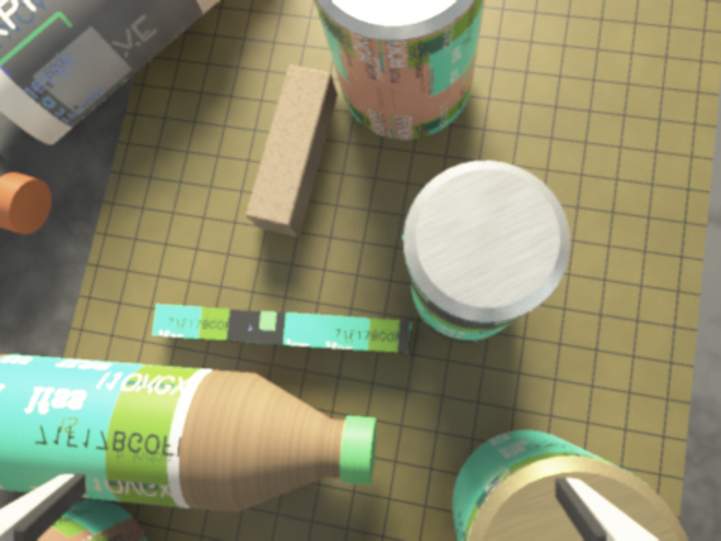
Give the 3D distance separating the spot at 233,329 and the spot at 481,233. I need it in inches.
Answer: Roughly 7 inches.
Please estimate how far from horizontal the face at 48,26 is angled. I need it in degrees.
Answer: Roughly 27 degrees.
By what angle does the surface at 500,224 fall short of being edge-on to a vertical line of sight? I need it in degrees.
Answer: Roughly 90 degrees.
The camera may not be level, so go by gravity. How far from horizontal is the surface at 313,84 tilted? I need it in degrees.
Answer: Roughly 0 degrees.
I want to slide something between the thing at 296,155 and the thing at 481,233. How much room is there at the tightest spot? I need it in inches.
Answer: Roughly 3 inches.
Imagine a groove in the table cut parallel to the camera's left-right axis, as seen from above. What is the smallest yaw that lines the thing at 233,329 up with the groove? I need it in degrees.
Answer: Roughly 4 degrees.
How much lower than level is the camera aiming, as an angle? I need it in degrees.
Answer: Roughly 78 degrees.
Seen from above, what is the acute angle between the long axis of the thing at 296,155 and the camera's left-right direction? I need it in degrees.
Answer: Roughly 76 degrees.
